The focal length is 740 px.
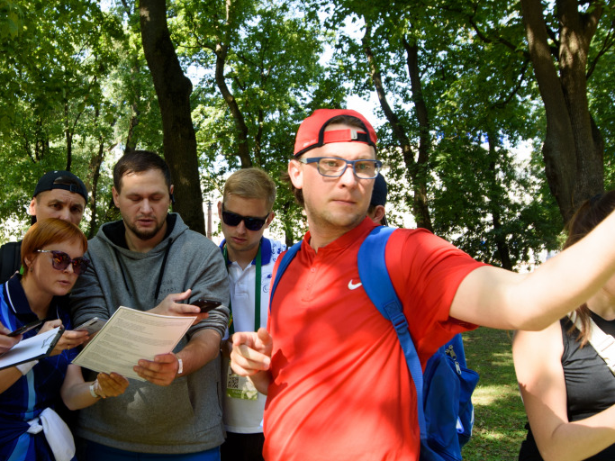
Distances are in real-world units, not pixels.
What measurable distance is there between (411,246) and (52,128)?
995 inches

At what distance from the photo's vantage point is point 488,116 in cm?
1864

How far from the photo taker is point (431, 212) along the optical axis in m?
22.8

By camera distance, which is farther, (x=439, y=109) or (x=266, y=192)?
(x=439, y=109)

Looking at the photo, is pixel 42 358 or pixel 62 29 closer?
pixel 42 358

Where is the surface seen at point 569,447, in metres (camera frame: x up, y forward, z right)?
(-0.66, 2.33, 0.78)

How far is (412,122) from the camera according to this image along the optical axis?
24.0 meters

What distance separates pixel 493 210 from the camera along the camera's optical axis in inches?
889

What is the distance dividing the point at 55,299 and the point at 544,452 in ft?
6.59

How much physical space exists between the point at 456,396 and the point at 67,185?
1.97 m

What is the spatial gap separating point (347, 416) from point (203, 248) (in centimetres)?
136

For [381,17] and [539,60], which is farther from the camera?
[381,17]

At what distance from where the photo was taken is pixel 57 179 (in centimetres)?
335

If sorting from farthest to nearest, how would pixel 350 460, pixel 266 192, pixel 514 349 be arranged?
1. pixel 266 192
2. pixel 514 349
3. pixel 350 460

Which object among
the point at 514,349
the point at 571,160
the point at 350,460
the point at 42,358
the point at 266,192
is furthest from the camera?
the point at 571,160

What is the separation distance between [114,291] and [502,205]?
2054 cm

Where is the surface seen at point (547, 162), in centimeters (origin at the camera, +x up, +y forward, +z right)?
(86, 1001, 303)

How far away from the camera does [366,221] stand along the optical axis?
2.38 metres

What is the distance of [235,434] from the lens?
3.50 meters

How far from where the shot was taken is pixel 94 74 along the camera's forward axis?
60.8 feet

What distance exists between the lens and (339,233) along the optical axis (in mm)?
2348

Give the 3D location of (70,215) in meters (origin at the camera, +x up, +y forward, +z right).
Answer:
(0.07, 3.29, -1.09)

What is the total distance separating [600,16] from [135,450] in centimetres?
1063
